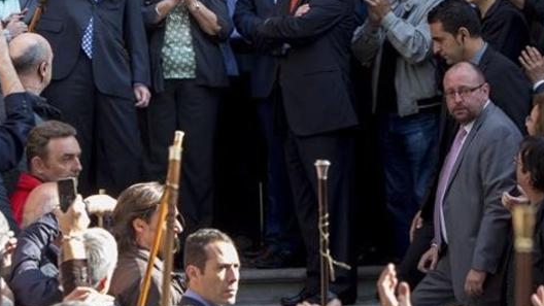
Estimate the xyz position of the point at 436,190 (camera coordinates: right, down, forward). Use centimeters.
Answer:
(71, 16, 1139)

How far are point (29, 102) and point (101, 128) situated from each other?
3.77 ft

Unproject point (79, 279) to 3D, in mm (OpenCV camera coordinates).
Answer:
(-649, 428, 8908)

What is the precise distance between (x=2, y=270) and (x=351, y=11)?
11.0 feet

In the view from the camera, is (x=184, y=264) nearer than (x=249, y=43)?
Yes

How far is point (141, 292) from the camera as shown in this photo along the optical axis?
8.78m

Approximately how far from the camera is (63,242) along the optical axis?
900 centimetres

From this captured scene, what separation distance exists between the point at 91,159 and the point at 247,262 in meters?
1.02

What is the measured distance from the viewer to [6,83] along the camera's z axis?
11.3m

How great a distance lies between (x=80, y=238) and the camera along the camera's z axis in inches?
354

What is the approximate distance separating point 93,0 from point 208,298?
3.12 meters

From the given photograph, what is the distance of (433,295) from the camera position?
11.1 metres

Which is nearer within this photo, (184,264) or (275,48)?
(184,264)

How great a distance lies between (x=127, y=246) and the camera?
9.92 meters

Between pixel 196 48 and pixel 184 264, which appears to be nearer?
pixel 184 264

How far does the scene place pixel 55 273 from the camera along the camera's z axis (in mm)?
9891

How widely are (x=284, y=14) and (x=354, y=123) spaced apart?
611mm

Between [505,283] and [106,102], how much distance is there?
243 cm

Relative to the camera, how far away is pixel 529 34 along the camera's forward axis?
12.3m

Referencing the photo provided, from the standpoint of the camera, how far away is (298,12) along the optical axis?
12.2 metres

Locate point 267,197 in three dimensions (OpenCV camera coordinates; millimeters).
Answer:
(-23, 219, 13005)
